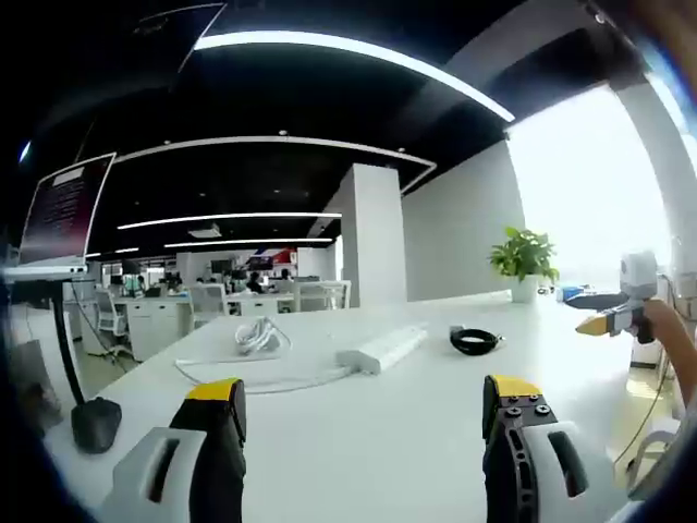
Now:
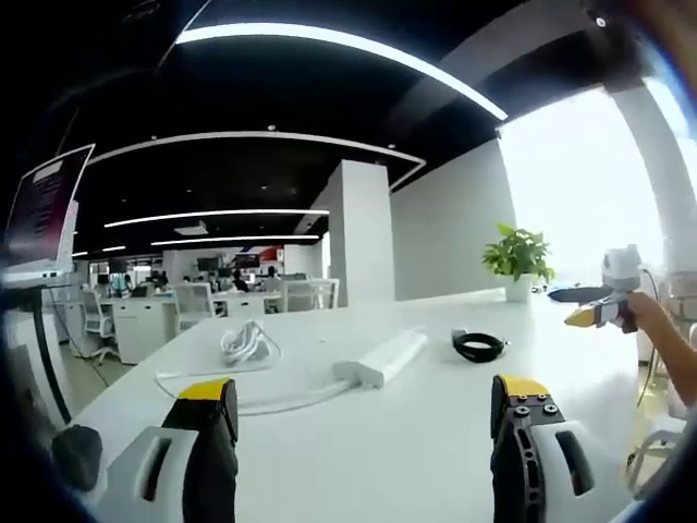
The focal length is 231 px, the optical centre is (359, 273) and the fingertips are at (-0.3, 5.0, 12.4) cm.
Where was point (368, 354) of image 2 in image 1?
[366, 344]
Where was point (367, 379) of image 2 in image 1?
[366, 366]
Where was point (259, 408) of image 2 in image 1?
[268, 387]
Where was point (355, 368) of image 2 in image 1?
[356, 356]
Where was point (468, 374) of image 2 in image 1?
[463, 365]
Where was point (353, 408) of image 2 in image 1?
[351, 389]
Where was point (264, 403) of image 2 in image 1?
[272, 384]
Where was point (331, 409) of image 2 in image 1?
[333, 391]
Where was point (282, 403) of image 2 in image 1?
[289, 384]
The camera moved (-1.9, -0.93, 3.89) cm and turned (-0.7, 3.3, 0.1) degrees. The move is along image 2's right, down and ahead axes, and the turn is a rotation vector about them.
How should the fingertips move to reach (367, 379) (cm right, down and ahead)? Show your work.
Match in image 1: (366, 366)
Lens distortion: too large to triangulate
Depth by eye ≈ 30.1 cm
Right of the camera ≈ 1.2 cm
Down from the camera ≈ 14.9 cm
Offset = (right, down, depth) − fingertips = (1.2, 14.9, 30.1) − (-0.3, 5.0, 12.4) = (1.5, 9.9, 17.7) cm
Between the fingers? no
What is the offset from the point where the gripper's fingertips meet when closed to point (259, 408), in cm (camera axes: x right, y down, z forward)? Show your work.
Match in image 1: (268, 387)
Lens distortion: too large to triangulate
Depth by eye ≈ 22.6 cm
Right of the camera ≈ -12.0 cm
Down from the camera ≈ 16.2 cm
Offset = (right, down, depth) − fingertips = (-12.0, 16.2, 22.6) − (-0.3, 5.0, 12.4) = (-11.7, 11.2, 10.2) cm
Between the fingers? no
